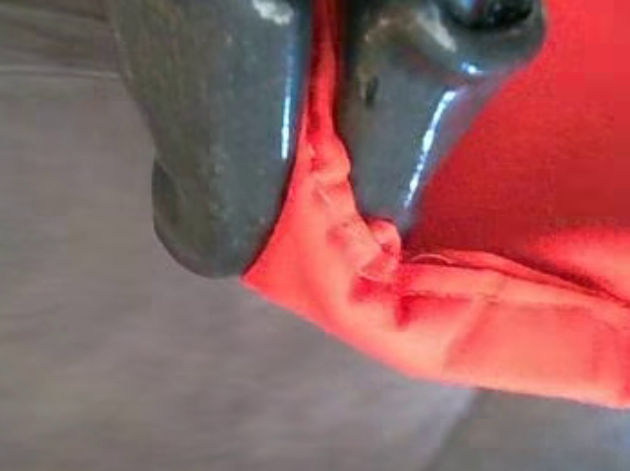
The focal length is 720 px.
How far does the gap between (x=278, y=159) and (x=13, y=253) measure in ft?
1.093

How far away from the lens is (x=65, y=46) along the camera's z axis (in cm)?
35.0

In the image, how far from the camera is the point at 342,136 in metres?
0.065

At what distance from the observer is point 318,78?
0.211 ft

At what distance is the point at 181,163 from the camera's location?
0.209 feet

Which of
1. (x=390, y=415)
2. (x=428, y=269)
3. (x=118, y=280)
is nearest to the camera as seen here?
(x=428, y=269)

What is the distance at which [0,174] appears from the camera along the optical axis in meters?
0.340

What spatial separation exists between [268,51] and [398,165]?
1.6 centimetres

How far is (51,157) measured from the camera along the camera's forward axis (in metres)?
0.348

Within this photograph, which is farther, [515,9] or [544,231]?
[544,231]

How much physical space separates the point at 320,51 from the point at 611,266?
1.97 inches

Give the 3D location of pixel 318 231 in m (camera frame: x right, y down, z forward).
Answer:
(0.000, 0.000, 0.069)

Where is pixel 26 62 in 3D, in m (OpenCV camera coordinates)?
(-0.138, -0.082, 0.338)

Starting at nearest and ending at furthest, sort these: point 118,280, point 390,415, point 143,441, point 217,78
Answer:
point 217,78 → point 118,280 → point 143,441 → point 390,415

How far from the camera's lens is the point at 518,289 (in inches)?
3.24

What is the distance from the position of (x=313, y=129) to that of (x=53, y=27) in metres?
0.323

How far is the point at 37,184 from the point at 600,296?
31.5cm

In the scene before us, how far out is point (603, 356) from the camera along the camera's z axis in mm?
84

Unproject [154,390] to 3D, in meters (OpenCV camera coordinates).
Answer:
(-0.102, 0.099, 0.440)

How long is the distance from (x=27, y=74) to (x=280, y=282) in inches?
12.00

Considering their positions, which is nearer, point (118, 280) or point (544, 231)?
point (544, 231)

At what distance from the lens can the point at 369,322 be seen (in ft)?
0.242

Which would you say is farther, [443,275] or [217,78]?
[443,275]
